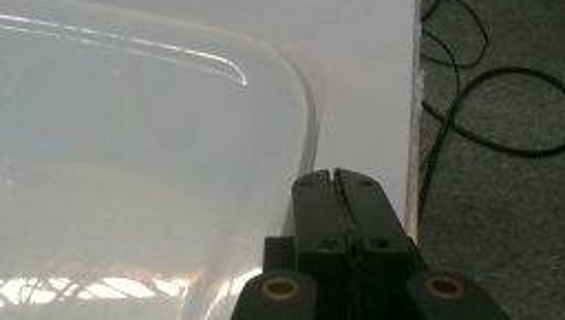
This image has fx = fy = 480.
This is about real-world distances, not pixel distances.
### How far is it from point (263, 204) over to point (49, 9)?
Around 13.7 centimetres.

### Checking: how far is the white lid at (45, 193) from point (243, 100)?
Around 8.3 centimetres.

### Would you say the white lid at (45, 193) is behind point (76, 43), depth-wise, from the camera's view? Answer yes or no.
No.

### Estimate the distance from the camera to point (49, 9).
Around 22.0 centimetres.

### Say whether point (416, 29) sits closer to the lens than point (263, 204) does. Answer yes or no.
No.

